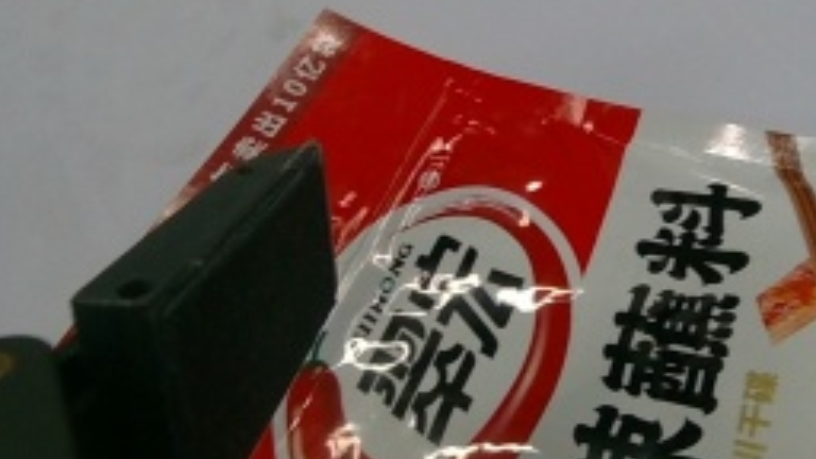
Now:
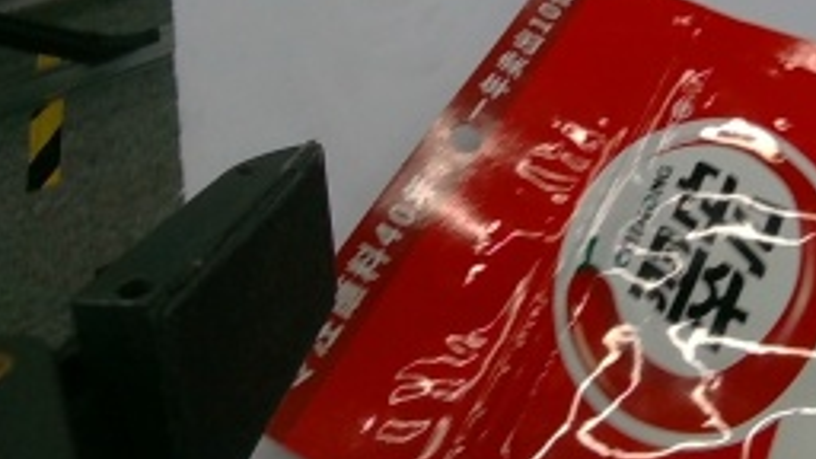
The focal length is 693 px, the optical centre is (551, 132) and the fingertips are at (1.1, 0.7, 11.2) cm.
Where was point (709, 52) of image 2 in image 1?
[462, 115]
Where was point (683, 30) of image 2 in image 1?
[438, 94]
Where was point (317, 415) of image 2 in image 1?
out of view
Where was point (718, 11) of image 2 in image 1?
[477, 69]
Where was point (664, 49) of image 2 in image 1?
[416, 116]
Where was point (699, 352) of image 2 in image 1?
[422, 445]
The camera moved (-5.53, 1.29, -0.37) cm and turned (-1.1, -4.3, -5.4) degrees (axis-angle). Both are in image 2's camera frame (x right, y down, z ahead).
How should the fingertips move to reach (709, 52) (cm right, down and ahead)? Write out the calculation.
In image 1: (462, 115)
Lens distortion: small
Corrected for the turn = (462, 115) rotated by (1.1, 4.3, 5.4) degrees = (517, 96)
Disparity in x = 517 - 709 = -192 px
Pixels from centre = 517 - 551 = -34 px
Depth = (focal length * move right - pixels from centre * move ahead) / disparity = (693 * (-5.53) - (-34) * (-0.37)) / (-192) = (-3832.29 - 12.58) / (-192) = -3844.87 / (-192) = 20.0 cm
Right of the camera = (x - centre x) * depth / focal length = (709 - 551) * 20.0 / 693 = 4.6 cm
Down from the camera = (y - centre y) * depth / focal length = (52 - 132) * 20.0 / 693 = -2.3 cm
From the fingertips = (right, down, depth) - fingertips = (4.6, -2.3, 20.0) - (1.1, 0.7, 11.2) = (3.5, -3.0, 8.8) cm
Between the fingers? no
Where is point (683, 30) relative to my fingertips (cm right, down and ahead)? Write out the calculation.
In image 1: (438, 94)
Lens distortion: small
Corrected for the turn = (438, 94) rotated by (1.1, 4.3, 5.4) degrees = (495, 73)
Disparity in x = 495 - 683 = -188 px
Pixels from centre = 495 - 551 = -56 px
Depth = (focal length * move right - pixels from centre * move ahead) / disparity = (693 * (-5.53) - (-56) * (-0.37)) / (-188) = (-3832.29 - 20.72) / (-188) = -3853.01 / (-188) = 20.5 cm
Right of the camera = (x - centre x) * depth / focal length = (683 - 551) * 20.5 / 693 = 3.9 cm
Down from the camera = (y - centre y) * depth / focal length = (30 - 132) * 20.5 / 693 = -3.0 cm
From the fingertips = (right, down, depth) - fingertips = (3.9, -3.0, 20.5) - (1.1, 0.7, 11.2) = (2.8, -3.7, 9.3) cm
Between the fingers? no
